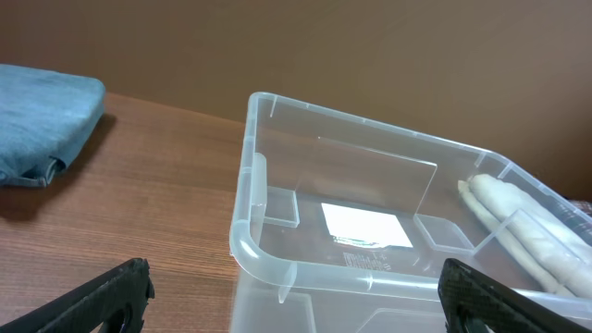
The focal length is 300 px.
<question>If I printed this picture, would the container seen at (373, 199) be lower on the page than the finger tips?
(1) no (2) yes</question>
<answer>1</answer>
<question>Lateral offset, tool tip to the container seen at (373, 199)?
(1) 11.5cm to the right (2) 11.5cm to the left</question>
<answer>1</answer>
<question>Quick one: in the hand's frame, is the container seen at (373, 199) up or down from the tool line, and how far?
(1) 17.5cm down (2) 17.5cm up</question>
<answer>1</answer>
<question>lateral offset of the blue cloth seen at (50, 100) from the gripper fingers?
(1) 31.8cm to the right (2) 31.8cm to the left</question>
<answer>2</answer>
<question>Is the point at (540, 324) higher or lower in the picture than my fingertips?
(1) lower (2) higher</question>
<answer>1</answer>
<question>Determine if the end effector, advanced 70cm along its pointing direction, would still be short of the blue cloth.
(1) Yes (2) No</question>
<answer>2</answer>
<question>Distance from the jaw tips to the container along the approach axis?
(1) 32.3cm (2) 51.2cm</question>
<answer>1</answer>
